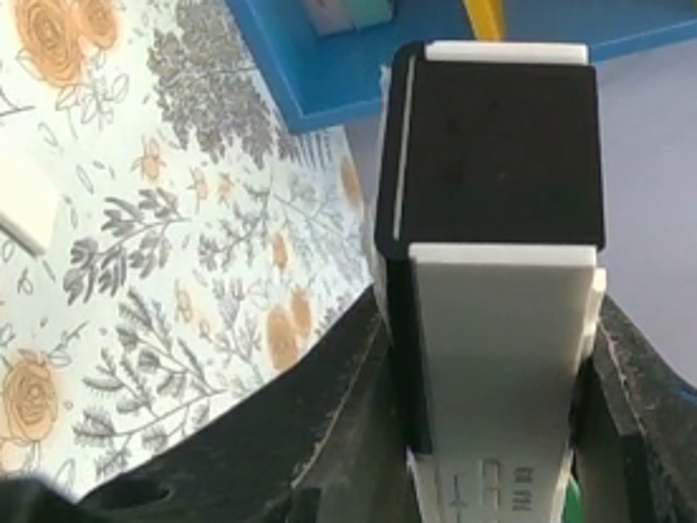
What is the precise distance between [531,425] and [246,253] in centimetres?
41.1

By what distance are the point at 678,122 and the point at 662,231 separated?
9.1 cm

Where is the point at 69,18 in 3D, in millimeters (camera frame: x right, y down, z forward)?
(-110, -97, 408)

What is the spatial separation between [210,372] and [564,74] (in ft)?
1.240

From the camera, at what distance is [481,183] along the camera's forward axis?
0.320ft

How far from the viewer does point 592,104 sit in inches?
3.96

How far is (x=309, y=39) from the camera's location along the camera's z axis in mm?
664

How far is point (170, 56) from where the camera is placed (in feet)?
1.602

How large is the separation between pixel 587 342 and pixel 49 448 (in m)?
0.269

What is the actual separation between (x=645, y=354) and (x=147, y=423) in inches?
12.55

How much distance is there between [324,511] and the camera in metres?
0.071

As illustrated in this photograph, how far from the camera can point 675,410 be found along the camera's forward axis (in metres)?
0.092

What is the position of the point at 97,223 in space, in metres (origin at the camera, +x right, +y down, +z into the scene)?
(-0.094, -0.015, 0.397)

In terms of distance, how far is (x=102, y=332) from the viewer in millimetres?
386

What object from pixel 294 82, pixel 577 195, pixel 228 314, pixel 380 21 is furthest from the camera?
pixel 380 21

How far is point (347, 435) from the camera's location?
0.297 feet

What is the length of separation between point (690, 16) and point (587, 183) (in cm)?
51.0

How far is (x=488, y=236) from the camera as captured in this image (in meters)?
0.095

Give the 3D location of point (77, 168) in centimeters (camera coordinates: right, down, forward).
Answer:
(-10.1, -3.6, 39.3)

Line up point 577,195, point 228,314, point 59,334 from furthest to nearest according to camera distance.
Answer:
point 228,314, point 59,334, point 577,195

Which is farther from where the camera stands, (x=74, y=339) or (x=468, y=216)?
(x=74, y=339)

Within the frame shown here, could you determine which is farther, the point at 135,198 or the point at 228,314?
the point at 228,314
